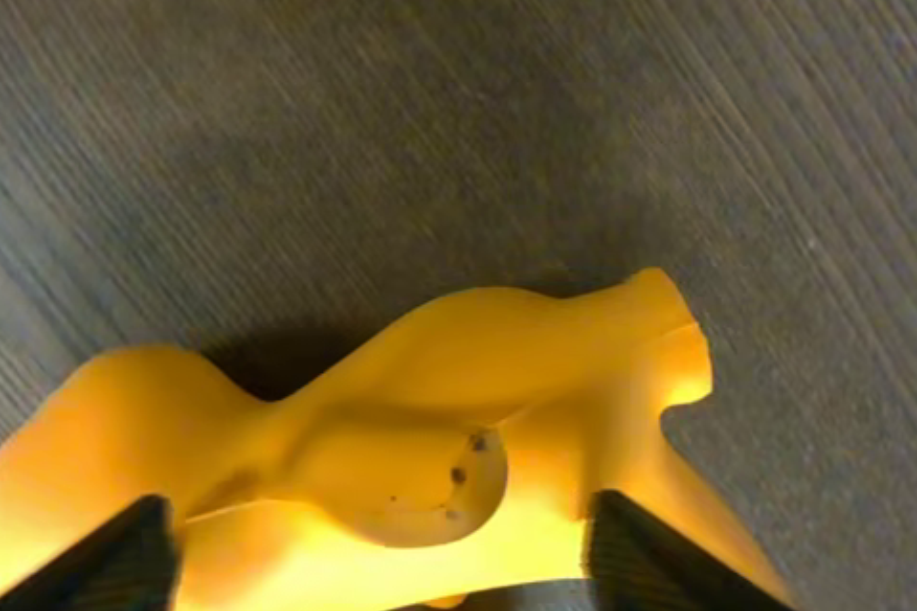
[INFO] claw tip to the yellow toy at x=374, y=495 distance: 0.8 cm
